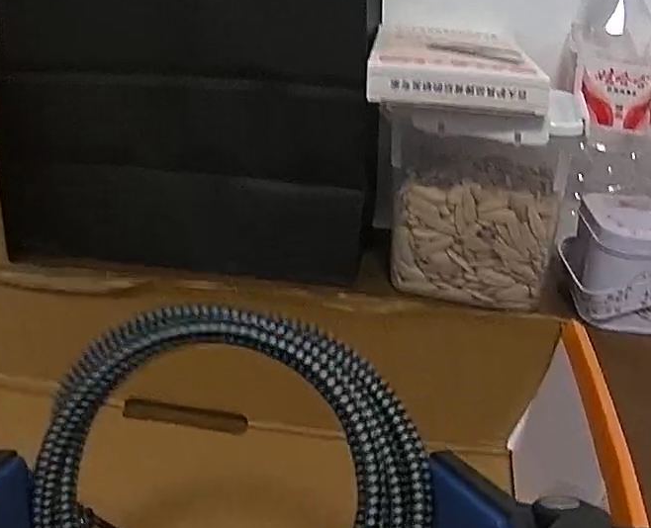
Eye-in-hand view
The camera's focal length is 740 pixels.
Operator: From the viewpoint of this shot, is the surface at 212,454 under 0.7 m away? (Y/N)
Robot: Y
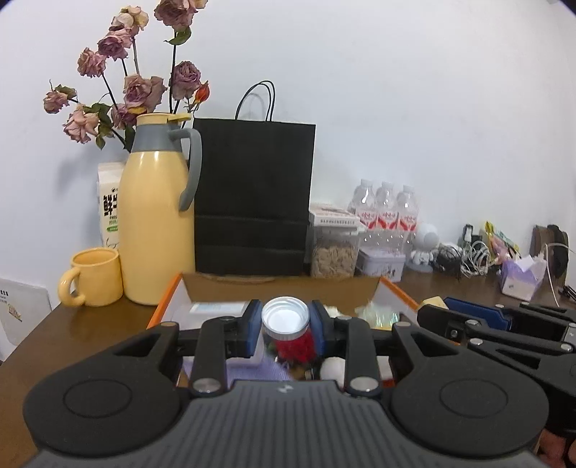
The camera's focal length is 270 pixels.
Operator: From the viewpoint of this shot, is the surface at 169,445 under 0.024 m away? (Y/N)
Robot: N
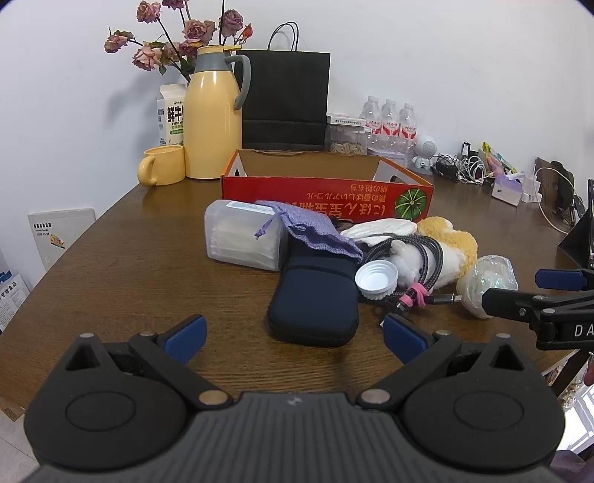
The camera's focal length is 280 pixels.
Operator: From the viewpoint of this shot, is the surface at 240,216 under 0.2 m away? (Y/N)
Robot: N
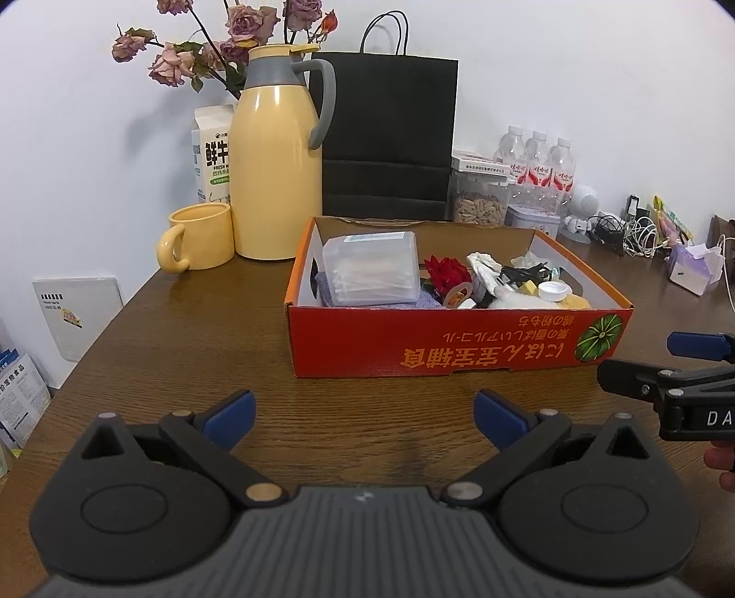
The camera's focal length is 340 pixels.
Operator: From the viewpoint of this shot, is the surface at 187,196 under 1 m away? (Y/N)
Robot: Y
